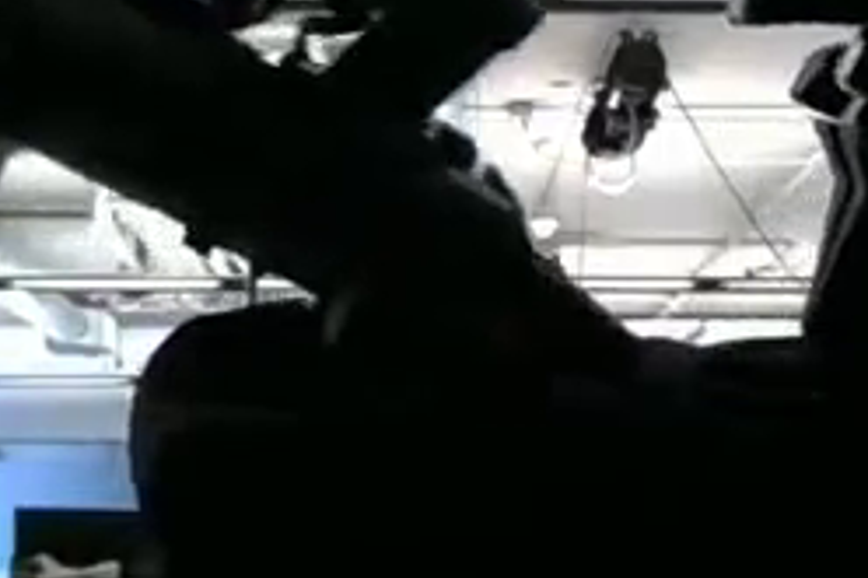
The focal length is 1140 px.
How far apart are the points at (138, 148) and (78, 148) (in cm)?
1.8
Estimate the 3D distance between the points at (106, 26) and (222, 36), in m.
0.032
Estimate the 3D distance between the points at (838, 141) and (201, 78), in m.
0.218
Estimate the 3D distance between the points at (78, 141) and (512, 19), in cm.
12.4
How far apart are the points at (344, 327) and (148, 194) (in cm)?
9.4
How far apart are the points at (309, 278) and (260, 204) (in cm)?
2.8
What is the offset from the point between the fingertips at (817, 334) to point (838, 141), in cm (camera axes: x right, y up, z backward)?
0.2, 6.5, 1.5
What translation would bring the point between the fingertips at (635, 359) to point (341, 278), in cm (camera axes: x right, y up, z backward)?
-9.3, 2.1, 3.8
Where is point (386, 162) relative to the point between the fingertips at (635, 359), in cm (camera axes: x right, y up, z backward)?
-7.9, 5.1, 5.4
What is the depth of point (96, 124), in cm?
31.3
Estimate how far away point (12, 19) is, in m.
0.306
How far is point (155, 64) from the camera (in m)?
0.309
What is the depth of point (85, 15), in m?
0.306
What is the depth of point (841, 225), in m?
0.390
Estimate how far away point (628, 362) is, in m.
0.363
